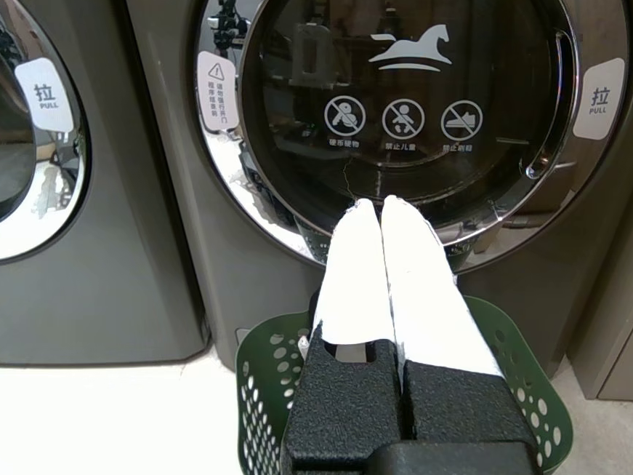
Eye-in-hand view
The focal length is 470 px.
In this picture, how far from the camera is pixel (x=455, y=25)?
(A) 522 mm
(B) 1051 mm
(C) 2116 mm
A
Please compare pixel (x=155, y=354) and pixel (x=596, y=430) and say which is nearer to the camera.
(A) pixel (x=155, y=354)
(B) pixel (x=596, y=430)
B
Check whether the distance from the camera to pixel (x=3, y=33) is below 1000 mm.
(A) No
(B) Yes
B
closer one? pixel (x=554, y=122) / pixel (x=69, y=317)
(A) pixel (x=554, y=122)
(B) pixel (x=69, y=317)
A
How far is pixel (x=418, y=158) from me, looking through this camera?
(A) 1998 mm
(B) 343 mm
(C) 617 mm
(D) 1110 mm
C
